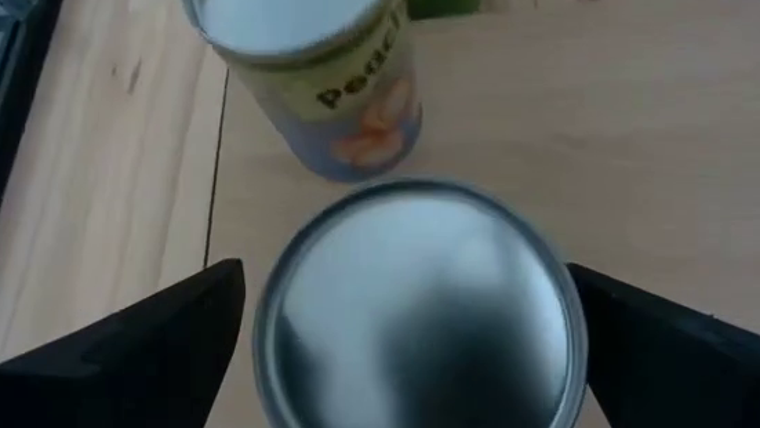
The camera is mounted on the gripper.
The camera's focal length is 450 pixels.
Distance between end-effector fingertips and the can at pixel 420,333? approx 1.8 centimeters
